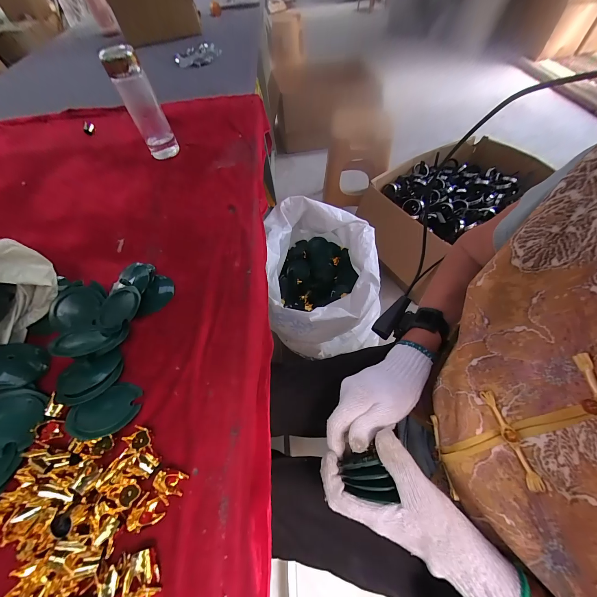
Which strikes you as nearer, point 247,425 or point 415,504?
point 415,504

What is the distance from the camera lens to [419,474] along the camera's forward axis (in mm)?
250

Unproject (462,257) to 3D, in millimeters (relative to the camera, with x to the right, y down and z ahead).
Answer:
(245, -62, 391)

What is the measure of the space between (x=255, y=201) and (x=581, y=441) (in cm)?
60.4

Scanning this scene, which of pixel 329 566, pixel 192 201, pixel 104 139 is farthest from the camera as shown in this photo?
pixel 104 139

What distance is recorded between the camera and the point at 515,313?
24.1 cm

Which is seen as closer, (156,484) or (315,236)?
(156,484)

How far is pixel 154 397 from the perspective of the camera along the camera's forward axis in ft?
1.092

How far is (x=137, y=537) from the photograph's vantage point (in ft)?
0.837

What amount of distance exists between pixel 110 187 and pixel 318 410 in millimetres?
658

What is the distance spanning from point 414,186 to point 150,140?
1.053 m

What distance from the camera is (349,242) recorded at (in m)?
0.757

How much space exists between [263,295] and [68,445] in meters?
0.326

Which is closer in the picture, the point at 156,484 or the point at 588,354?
the point at 588,354

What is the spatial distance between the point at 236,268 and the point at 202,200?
0.210 metres

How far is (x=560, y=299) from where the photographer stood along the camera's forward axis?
218mm

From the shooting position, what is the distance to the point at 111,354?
0.358m

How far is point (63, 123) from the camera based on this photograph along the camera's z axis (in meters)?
0.759

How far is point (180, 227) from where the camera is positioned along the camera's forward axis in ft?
1.673

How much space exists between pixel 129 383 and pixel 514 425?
42.8 centimetres

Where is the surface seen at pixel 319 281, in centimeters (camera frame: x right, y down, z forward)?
(7.0, -5.8, 87.1)

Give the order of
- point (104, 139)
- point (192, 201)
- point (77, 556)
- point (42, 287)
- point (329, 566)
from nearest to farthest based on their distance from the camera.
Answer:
point (77, 556), point (329, 566), point (42, 287), point (192, 201), point (104, 139)

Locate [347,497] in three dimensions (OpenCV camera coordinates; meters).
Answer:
(0.051, 0.208, 0.272)
